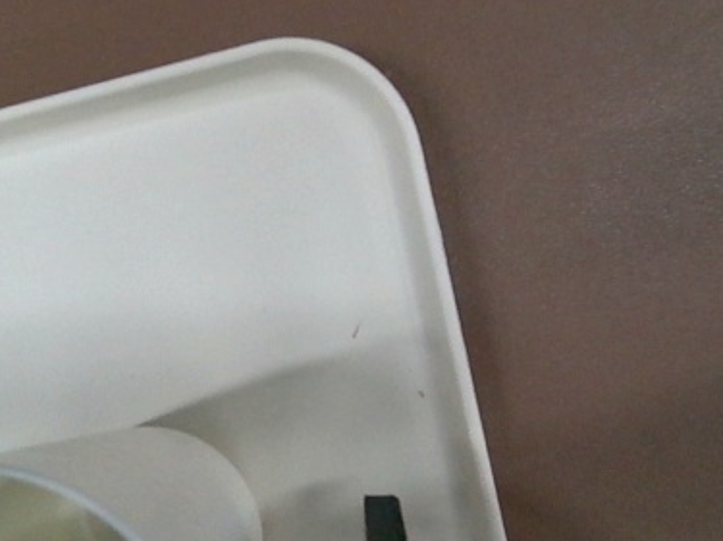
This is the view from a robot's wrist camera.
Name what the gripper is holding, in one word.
Nothing
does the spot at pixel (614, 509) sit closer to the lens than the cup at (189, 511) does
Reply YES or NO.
NO
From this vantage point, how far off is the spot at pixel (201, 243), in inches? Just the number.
7.6
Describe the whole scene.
A white tray with rounded corners and a raised rim lies on a brown surface. A pale, round, cup-like container is partly visible at the lower left, and a dark tip pokes in from the bottom edge. The tray has a couple of small dark marks and a shadow across it.
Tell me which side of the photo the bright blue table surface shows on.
The surface is brown, not blue; it shows mostly on the right.
